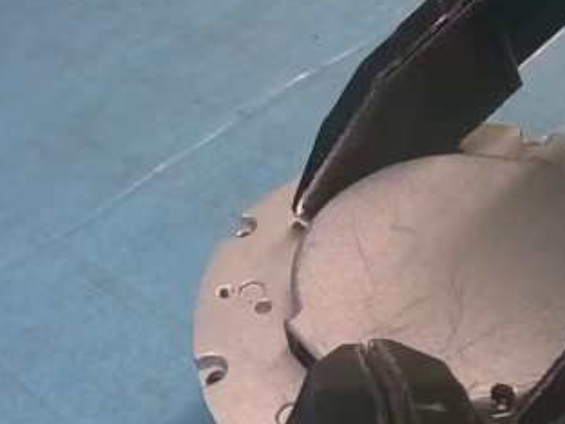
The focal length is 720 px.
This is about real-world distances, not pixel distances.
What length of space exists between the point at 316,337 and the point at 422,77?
0.051 m

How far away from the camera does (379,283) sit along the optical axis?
119mm

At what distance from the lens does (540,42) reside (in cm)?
14.1

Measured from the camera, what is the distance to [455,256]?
12.4cm

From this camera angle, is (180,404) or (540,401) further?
(180,404)

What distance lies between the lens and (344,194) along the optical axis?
0.137 meters

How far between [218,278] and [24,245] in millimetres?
99

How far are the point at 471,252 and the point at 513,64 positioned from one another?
0.040 metres

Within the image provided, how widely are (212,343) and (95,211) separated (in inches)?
4.20

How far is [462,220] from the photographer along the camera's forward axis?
0.129 meters

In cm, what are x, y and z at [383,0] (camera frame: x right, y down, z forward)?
(4.1, -8.5, 30.2)

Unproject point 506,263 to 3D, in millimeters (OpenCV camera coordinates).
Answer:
(38, 9, 119)

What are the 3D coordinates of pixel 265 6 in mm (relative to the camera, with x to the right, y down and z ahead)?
(-7, -88, 319)

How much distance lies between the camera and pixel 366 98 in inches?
5.03

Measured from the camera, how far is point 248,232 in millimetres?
151

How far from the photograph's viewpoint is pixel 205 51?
29.6 centimetres

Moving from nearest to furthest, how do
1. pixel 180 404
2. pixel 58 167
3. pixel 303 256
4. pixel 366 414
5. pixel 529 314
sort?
1. pixel 366 414
2. pixel 529 314
3. pixel 303 256
4. pixel 180 404
5. pixel 58 167

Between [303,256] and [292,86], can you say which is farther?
[292,86]

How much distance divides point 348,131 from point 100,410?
0.292 ft

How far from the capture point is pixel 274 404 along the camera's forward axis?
0.118m

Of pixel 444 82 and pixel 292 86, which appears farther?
pixel 292 86

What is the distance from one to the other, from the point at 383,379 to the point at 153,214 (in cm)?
14.5

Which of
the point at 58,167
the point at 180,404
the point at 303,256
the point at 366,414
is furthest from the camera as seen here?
the point at 58,167
